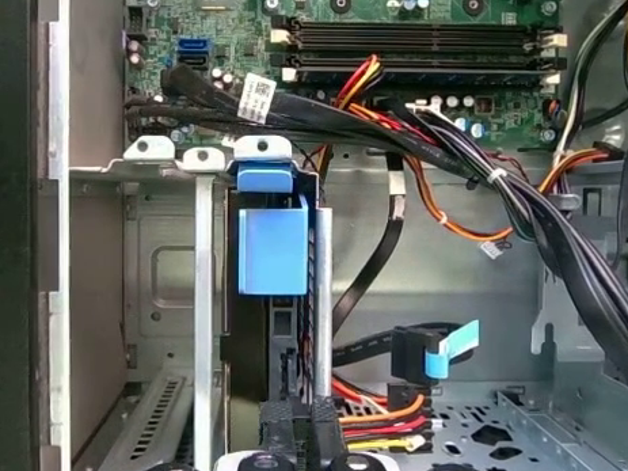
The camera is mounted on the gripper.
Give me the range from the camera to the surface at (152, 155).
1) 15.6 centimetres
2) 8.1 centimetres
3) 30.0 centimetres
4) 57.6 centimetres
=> 1)
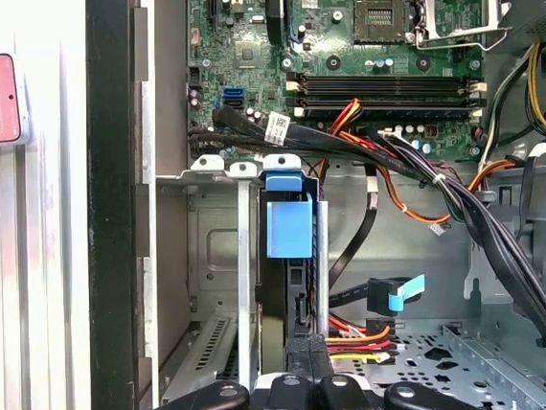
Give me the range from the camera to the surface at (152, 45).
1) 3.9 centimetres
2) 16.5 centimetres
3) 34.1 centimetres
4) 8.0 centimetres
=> 2)
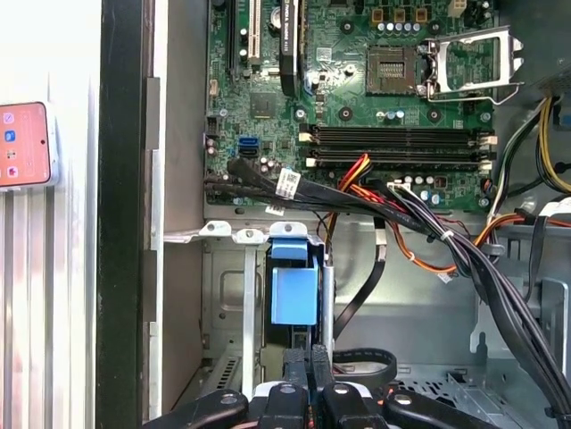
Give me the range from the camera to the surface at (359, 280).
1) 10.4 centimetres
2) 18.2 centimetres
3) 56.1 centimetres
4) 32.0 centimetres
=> 4)
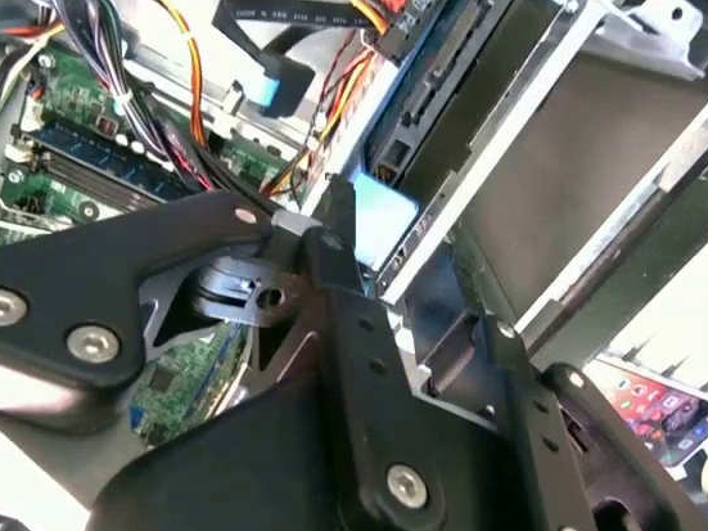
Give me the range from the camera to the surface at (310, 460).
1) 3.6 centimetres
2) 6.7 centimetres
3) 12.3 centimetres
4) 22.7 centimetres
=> 2)
